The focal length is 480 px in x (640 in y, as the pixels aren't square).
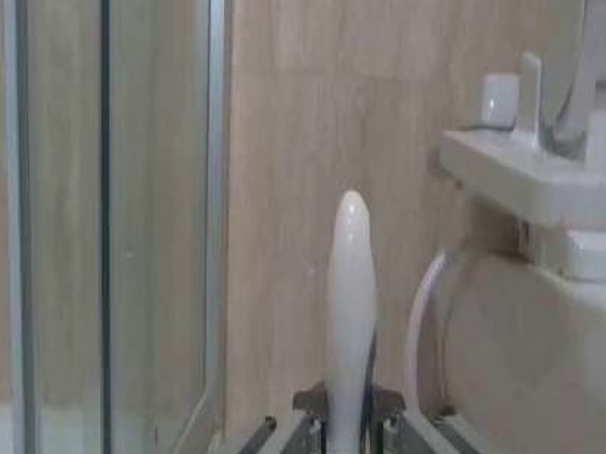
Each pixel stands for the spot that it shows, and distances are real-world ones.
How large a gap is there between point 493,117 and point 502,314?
0.738ft

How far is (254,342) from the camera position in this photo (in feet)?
2.241

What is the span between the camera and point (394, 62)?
69.0cm

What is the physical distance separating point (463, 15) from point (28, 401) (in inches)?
25.18

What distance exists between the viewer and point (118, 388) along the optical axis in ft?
1.567

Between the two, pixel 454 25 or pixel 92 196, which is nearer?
pixel 92 196

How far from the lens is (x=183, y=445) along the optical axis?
59.9cm

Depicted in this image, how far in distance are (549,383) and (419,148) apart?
343 millimetres

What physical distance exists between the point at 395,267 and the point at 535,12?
0.347 metres

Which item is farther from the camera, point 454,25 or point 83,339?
point 454,25

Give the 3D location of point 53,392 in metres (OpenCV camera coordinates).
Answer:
(-0.181, 0.091, 0.346)

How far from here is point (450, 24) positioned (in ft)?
2.253

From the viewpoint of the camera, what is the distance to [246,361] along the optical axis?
68.2 centimetres

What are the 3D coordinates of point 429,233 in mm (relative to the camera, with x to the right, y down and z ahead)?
(185, 9, 691)

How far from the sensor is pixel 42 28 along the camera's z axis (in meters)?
0.325

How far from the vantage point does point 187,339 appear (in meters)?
0.655

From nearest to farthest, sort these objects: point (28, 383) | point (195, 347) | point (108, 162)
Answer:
point (28, 383) < point (108, 162) < point (195, 347)

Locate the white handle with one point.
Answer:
(350, 295)
